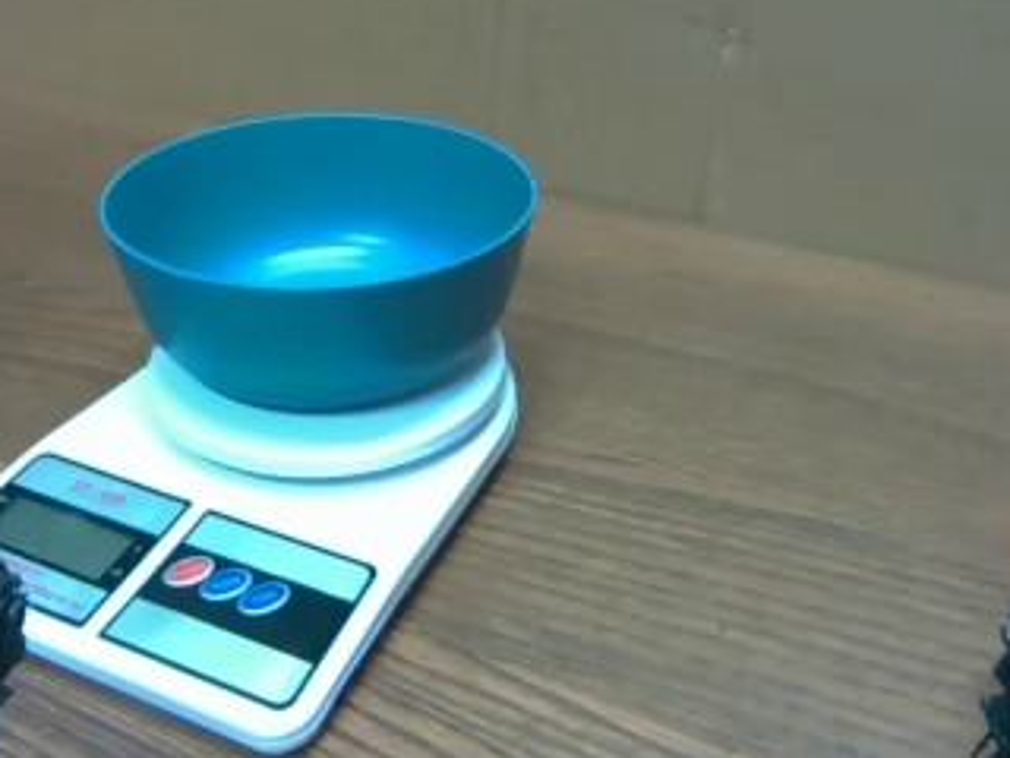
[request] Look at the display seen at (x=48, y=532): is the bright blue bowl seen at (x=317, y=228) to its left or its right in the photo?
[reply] right
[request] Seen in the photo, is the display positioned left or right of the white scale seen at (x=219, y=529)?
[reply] left
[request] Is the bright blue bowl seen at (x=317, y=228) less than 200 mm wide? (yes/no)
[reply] yes
